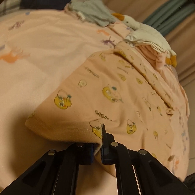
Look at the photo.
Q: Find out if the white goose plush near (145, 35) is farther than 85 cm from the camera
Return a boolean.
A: False
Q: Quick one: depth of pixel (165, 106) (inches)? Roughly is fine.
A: 12
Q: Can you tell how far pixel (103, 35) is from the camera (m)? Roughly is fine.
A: 0.31
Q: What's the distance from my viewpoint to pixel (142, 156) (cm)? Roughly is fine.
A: 6
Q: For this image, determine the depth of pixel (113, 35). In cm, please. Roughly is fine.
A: 39
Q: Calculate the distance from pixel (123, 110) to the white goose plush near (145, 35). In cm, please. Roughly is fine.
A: 53
